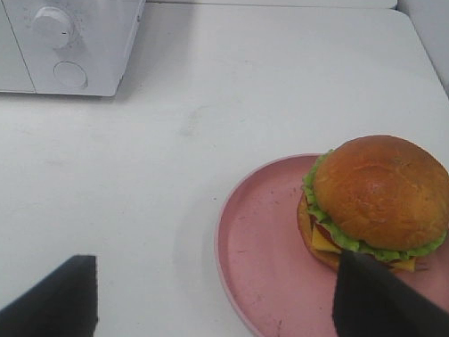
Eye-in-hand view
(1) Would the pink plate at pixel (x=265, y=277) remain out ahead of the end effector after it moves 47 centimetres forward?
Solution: No
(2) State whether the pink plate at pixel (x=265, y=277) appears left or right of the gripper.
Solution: Right
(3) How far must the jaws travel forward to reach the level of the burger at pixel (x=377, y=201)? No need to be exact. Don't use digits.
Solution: Twenty centimetres
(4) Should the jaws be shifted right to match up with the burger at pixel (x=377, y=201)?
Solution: Yes
